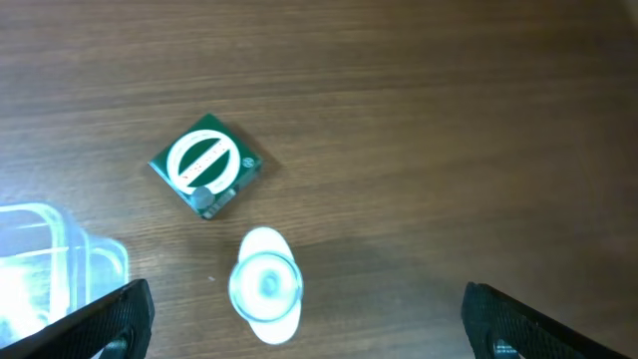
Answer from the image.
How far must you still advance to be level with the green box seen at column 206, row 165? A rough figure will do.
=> 17 centimetres
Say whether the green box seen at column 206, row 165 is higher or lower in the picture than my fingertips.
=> higher
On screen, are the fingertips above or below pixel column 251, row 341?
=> above
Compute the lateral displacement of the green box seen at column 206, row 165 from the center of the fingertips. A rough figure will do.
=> left by 9 centimetres
